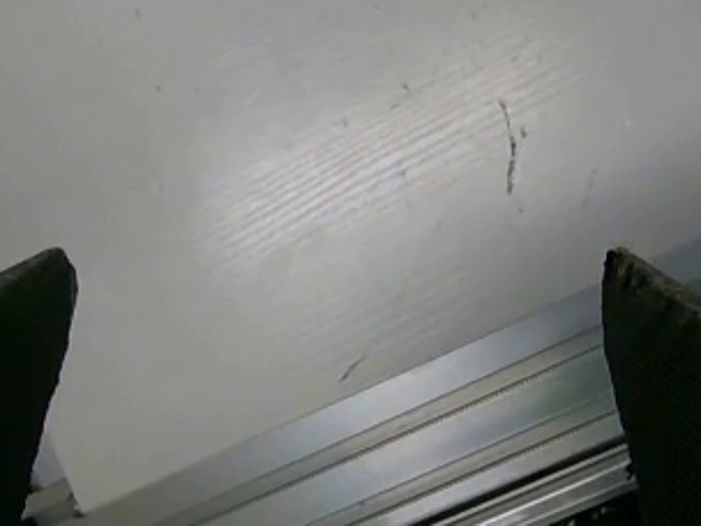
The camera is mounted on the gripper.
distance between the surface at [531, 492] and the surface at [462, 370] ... 0.062 m
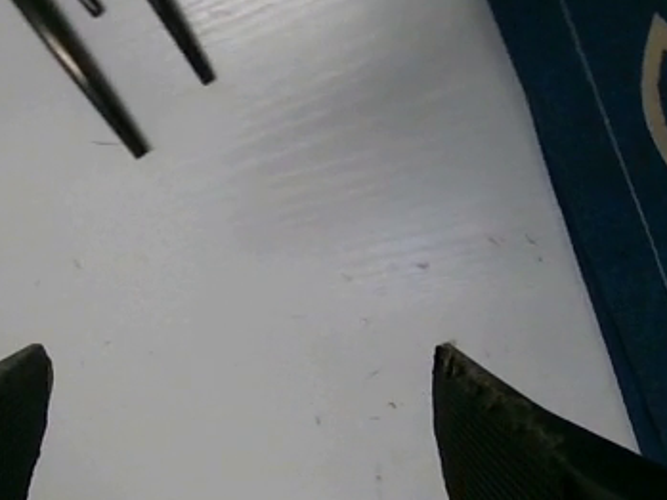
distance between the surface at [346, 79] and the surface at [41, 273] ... 0.152 m
